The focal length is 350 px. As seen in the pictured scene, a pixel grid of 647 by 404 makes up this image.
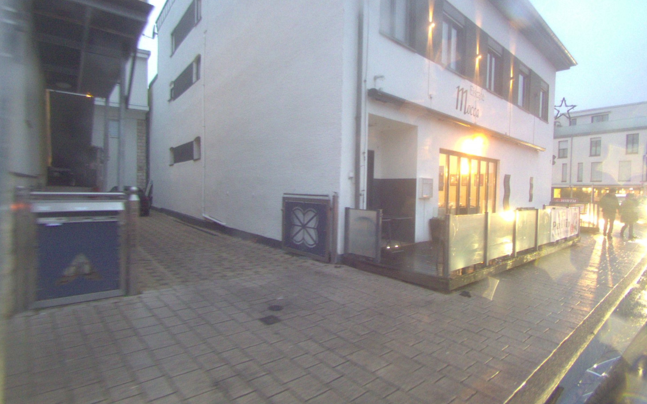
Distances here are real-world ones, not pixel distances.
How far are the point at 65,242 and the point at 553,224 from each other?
977 cm

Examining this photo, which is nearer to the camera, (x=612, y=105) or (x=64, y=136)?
(x=64, y=136)

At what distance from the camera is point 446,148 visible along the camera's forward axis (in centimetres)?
948

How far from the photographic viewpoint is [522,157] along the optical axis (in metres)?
13.6

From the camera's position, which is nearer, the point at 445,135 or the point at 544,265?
the point at 544,265

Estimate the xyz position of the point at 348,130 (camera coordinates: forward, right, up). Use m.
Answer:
(6.67, 0.47, 1.32)

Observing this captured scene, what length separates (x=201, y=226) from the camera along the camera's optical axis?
13.4 metres

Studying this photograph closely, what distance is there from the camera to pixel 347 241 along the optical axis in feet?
21.5

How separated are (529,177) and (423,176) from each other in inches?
327

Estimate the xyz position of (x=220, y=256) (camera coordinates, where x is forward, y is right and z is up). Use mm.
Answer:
(7307, -2183, -1102)

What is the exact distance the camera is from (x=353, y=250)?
6.56 m

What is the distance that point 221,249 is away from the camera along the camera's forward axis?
8316 mm

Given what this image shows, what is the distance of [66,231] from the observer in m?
4.03

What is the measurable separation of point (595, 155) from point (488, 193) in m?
45.1

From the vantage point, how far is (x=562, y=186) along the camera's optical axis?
5069cm

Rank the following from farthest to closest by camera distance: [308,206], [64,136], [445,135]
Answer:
1. [64,136]
2. [445,135]
3. [308,206]

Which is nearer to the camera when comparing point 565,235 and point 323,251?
point 323,251

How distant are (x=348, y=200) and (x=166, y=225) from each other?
964 cm

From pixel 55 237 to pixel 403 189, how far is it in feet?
23.1

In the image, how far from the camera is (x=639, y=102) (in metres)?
42.7

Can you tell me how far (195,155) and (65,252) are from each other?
11153mm

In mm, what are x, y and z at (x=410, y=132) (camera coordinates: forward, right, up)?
(8601, 2154, 1644)

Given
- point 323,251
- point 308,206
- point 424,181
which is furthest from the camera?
point 424,181
